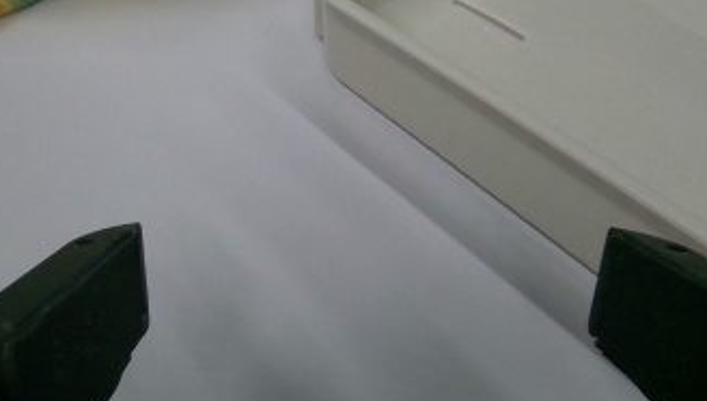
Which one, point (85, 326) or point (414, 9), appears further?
point (414, 9)

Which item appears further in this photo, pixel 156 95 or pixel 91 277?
pixel 156 95

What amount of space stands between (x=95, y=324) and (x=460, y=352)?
0.304 feet

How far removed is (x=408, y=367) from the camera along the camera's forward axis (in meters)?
0.124

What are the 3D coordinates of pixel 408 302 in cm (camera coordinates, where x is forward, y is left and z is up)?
(13.3, -1.5, -2.9)

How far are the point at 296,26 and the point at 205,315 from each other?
4.80 inches

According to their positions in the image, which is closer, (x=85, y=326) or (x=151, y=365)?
(x=85, y=326)

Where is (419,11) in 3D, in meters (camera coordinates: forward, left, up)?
(0.198, -0.027, 0.079)

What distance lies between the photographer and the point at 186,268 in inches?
5.30

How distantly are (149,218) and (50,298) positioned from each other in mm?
88

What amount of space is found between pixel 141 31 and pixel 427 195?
5.26 inches

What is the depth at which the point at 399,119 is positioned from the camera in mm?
162

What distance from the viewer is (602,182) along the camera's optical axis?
11.7 cm

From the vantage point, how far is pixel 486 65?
18.5 centimetres

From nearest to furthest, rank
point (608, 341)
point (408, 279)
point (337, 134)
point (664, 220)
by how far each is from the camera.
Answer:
point (608, 341)
point (664, 220)
point (408, 279)
point (337, 134)

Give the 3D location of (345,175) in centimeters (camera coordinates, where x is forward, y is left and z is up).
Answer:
(15.4, 0.3, 0.8)

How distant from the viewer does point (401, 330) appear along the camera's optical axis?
129 mm

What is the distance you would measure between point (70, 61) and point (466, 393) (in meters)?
0.182

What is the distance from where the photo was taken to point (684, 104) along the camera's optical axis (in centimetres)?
18.0

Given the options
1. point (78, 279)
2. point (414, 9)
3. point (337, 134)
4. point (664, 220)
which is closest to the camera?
point (78, 279)

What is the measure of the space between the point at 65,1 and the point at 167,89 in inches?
2.91

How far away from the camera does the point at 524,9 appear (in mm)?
203

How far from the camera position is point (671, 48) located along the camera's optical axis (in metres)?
0.195
